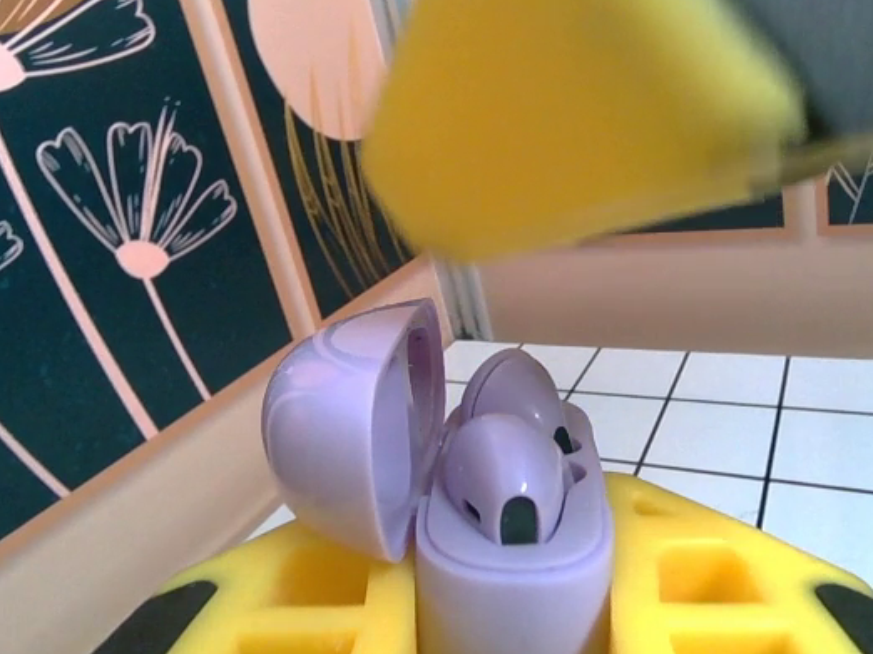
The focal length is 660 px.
Q1. Taking the purple earbud @ (x=502, y=467) as the fixed target, in which direction, right or left, must the lilac charging case @ (x=358, y=432) travel within the frame?
A1. Right.

Q2. Is the purple earbud @ (x=502, y=467) under 26 mm across? Reply YES or NO.
A2. YES.

